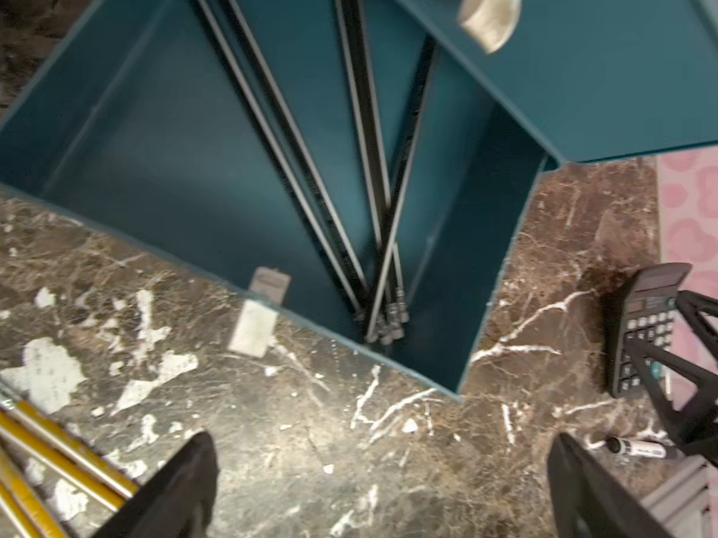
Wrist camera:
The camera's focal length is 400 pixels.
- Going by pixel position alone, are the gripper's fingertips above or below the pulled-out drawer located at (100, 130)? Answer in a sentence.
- The gripper's fingertips appear below the pulled-out drawer located at (100, 130) in the image.
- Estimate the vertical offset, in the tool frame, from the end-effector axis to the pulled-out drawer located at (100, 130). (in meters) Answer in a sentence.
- The up/down move of the end effector in its own frame that lines it up with the pulled-out drawer located at (100, 130) is 0.04 m up.
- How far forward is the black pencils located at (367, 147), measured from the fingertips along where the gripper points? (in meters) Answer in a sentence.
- The forward distance from the fingertips along the gripper's pointing direction to the black pencils located at (367, 147) is 0.16 m.
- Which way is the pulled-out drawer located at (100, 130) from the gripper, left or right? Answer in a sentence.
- Relative to the gripper, the pulled-out drawer located at (100, 130) is on the left.
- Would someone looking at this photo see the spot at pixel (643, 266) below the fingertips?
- No.
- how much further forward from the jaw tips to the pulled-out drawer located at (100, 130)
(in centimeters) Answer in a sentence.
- The axial distance from the jaws to the pulled-out drawer located at (100, 130) is 11 cm.
